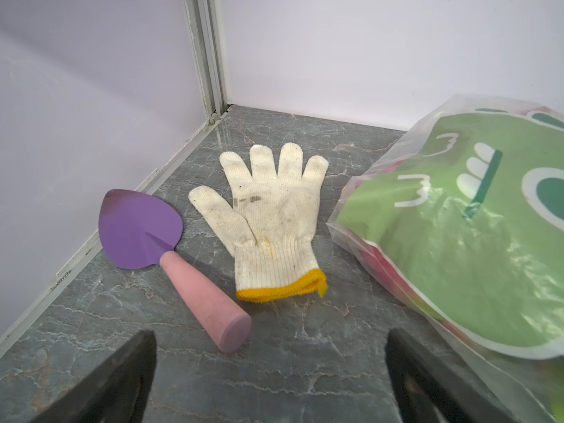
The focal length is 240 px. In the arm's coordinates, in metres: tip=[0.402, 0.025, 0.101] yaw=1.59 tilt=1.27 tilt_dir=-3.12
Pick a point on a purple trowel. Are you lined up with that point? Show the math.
Purple trowel: at (144, 234)
Going straight down, the gripper lands at: (267, 393)
Offset right in the picture ≈ -0.122 m
Offset up in the picture ≈ 0.120 m
Picture right, in the arm's axes = (cos(yaw), sin(yaw)) = (cos(1.59), sin(1.59)) = (-0.019, 1.000)
Picture up, in the arm's axes = (-sin(yaw), cos(yaw)) = (-1.000, -0.019)
Move = offset right × picture right + offset up × picture up = -0.122 × (-0.019, 1.000) + 0.120 × (-1.000, -0.019) = (-0.118, -0.124) m
New position = tip + move = (0.402, 0.025) + (-0.118, -0.124) = (0.284, -0.099) m
Distance to move = √((-0.118)² + (-0.124)²) = 0.171 m
Lined up (within 0.02 m)? 0.171 ≥ 0.02, so no
